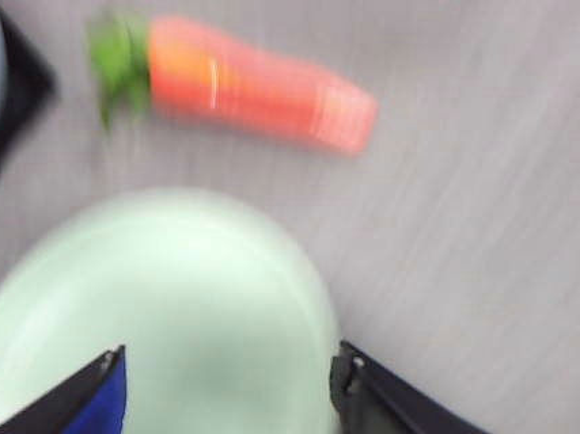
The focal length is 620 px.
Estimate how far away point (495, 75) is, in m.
0.342
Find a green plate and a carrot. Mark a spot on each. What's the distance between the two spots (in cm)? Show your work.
Green plate: pixel (186, 278), depth: about 34.2 cm
Carrot: pixel (177, 65), depth: about 36.2 cm
Offset across the image: about 12.4 cm
Depth offset = 36.2 - 34.2 = 2.0 cm
Total distance = sqrt(offset across the image^2 + depth offset^2) = sqrt(12.4^2 + 2.0^2) = 12.6 cm
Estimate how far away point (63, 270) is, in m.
0.347
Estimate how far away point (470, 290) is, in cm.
29.8
